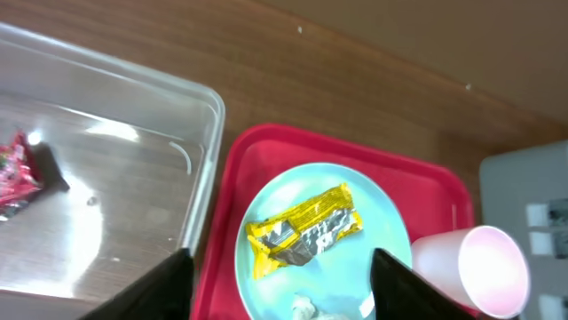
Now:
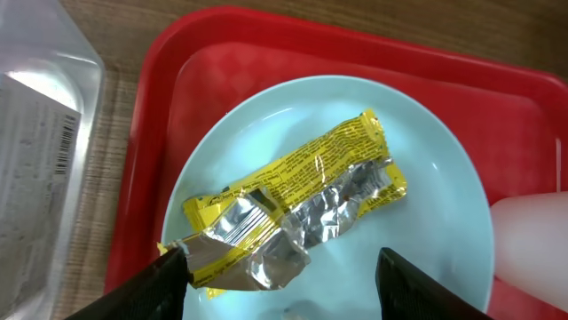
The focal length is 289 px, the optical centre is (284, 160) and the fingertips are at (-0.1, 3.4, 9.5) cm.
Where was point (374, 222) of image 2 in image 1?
[345, 244]
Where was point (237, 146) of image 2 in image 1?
[273, 197]
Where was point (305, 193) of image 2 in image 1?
[310, 224]
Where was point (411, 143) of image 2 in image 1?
[366, 201]
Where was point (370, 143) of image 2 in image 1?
[344, 200]
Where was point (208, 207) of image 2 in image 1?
[257, 228]
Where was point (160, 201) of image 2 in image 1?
[230, 222]
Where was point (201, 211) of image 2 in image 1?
[253, 230]
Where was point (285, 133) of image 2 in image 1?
[298, 192]
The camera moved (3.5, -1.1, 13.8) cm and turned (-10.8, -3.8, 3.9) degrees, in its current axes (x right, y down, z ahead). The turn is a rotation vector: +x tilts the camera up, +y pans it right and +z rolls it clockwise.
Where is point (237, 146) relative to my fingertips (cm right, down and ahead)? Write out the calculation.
Same point in image 1: (273, 197)
Lens distortion: small
Without the rotation = (273, 197) rotated by (10.8, 3.8, -3.9) degrees = (293, 142)
Disparity in x = 293 - 237 = 56 px
Pixels from centre = 293 - 284 = 9 px
Depth = (focal length × move right - pixels from centre × move ahead) / disparity = (289 × 3.5 - 9 × 13.8) / 56 = (1011.5 - 124.2) / 56 = 887.3 / 56 = 15.8 cm
Right of the camera = (x - centre x) × depth / focal length = (237 - 284) × 15.8 / 289 = -2.6 cm
Down from the camera = (y - centre y) × depth / focal length = (146 - 160) × 15.8 / 289 = -0.8 cm
Offset = (right, down, depth) - fingertips = (-2.6, -0.8, 15.8) - (-0.1, 3.4, 9.5) = (-2.5, -4.2, 6.3) cm
Would the fingertips close on that exact spot? no
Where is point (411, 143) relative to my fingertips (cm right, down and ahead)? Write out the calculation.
Same point in image 1: (366, 201)
Lens distortion: small
Without the rotation = (366, 201) rotated by (10.8, 3.8, -3.9) degrees = (387, 140)
Disparity in x = 387 - 411 = -24 px
Pixels from centre = 387 - 284 = 103 px
Depth = (focal length × move right - pixels from centre × move ahead) / disparity = (289 × 3.5 - 103 × 13.8) / (-24) = (1011.5 - 1421.4) / (-24) = -409.9 / (-24) = 17.1 cm
Right of the camera = (x - centre x) × depth / focal length = (411 - 284) × 17.1 / 289 = 7.5 cm
Down from the camera = (y - centre y) × depth / focal length = (143 - 160) × 17.1 / 289 = -1.0 cm
Offset = (right, down, depth) - fingertips = (7.5, -1.0, 17.1) - (-0.1, 3.4, 9.5) = (7.6, -4.4, 7.6) cm
Would the fingertips close on that exact spot? no
